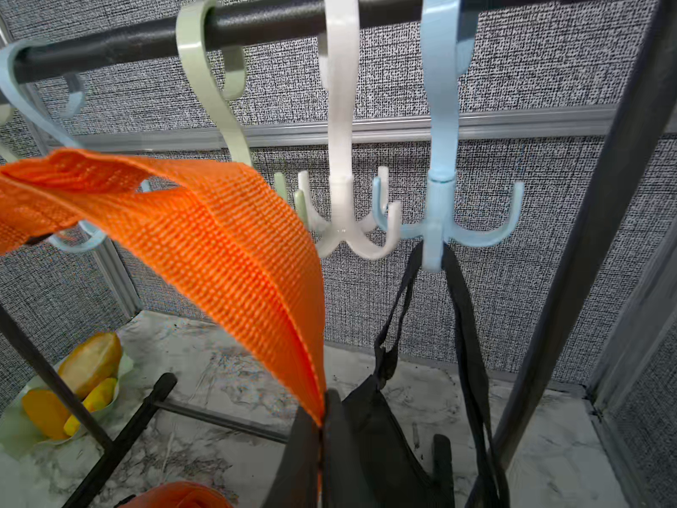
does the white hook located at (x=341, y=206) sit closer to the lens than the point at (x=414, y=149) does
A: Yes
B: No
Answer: A
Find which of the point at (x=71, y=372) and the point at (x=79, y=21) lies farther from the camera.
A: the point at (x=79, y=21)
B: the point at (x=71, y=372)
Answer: B
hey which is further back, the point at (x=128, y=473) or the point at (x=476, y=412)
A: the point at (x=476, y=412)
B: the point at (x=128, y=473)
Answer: B
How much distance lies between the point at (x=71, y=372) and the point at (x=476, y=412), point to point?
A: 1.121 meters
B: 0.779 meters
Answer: B
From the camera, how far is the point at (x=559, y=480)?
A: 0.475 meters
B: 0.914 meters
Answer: A
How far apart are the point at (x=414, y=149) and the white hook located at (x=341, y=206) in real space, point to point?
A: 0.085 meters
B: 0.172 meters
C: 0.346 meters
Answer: C
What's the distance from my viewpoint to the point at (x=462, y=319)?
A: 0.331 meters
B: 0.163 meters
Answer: B
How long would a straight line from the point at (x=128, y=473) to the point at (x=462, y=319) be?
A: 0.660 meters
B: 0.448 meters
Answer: A
